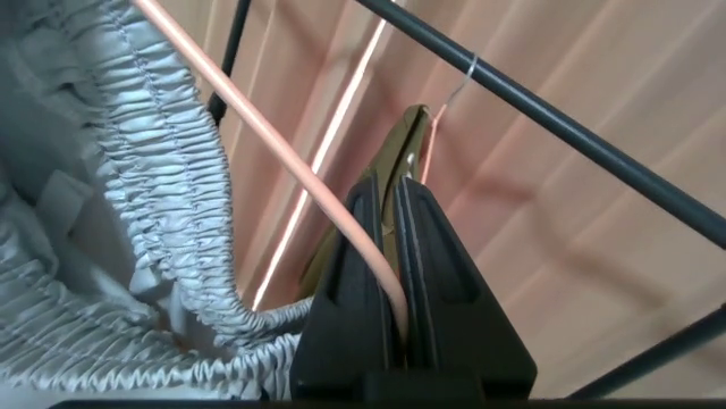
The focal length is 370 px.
1. Am I right that the spot at (687,153) is closer to the camera than the spot at (255,67), or not? Return JSON.
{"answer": true}
2. depth from camera for the spot at (583,30)
I need it in inches. Return JSON.
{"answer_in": 19.3}
3. Estimate the real-world distance between the spot at (638,211) and the spot at (644,245). I need it in inches. Return JSON.
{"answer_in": 2.2}
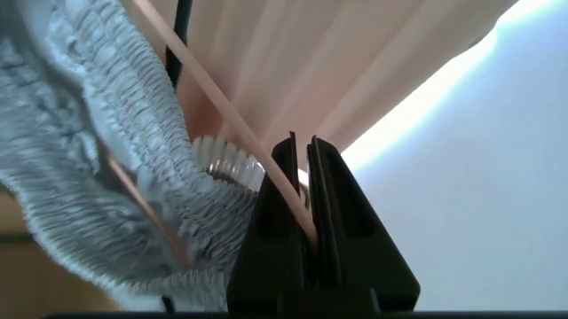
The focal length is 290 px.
4. Am I right that the spot at (273,111) is closer to the camera than the spot at (478,15), or not? Return JSON.
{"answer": false}
5. depth from camera for the spot at (383,104)
I need it in inches. Return JSON.
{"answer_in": 43.4}
6. Estimate the real-world distance between the spot at (383,104) and the spot at (273,111). I need it in inches. Return JSON.
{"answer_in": 16.6}
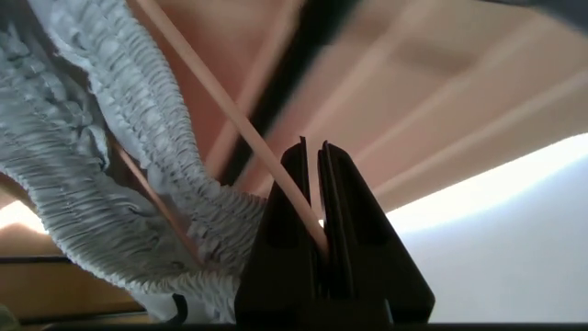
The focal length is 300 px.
7. depth from camera for the spot at (39,269)
I need it in inches. Return JSON.
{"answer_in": 33.7}
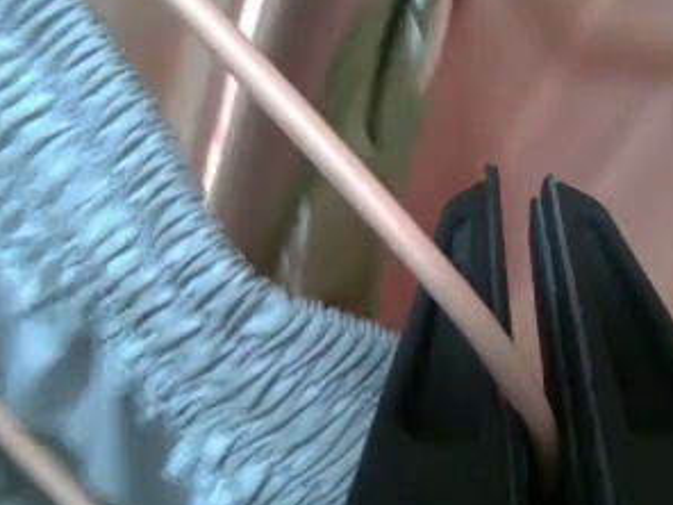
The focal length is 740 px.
8. depth from camera for the spot at (312,19)
I need it in inches. Return JSON.
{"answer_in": 28.6}
